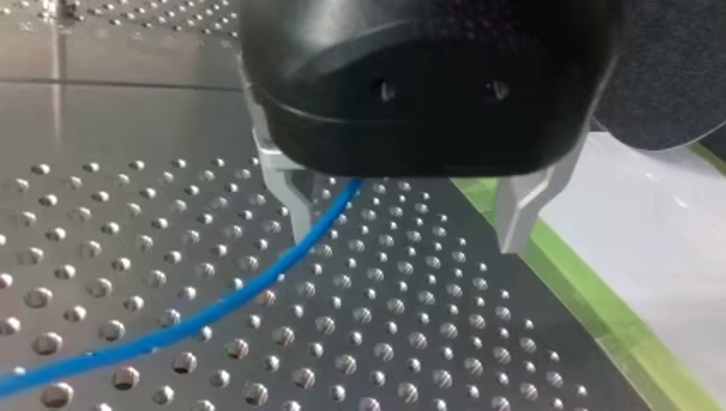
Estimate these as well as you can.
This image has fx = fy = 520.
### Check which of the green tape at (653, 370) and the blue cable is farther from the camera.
the green tape

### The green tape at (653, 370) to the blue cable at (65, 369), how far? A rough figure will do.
28 centimetres

